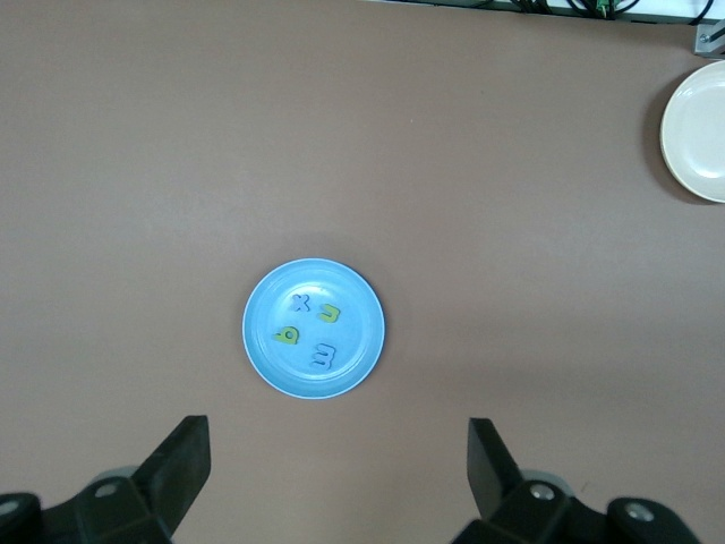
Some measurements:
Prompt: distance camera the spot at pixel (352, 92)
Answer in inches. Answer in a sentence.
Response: It's about 24.9 in away.

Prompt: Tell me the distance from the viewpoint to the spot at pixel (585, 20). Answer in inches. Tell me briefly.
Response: 25.0 in or so.

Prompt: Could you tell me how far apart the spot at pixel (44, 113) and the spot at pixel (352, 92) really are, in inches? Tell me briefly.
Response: Best guess: 17.5 in.

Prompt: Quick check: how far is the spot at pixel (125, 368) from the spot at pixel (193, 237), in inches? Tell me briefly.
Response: Approximately 8.6 in.

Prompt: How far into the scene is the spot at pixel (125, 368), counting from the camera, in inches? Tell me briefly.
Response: About 25.2 in from the camera.

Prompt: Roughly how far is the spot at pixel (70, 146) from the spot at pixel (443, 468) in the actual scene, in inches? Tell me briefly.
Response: 28.3 in or so.

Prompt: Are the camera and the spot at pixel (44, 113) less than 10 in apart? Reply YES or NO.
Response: NO

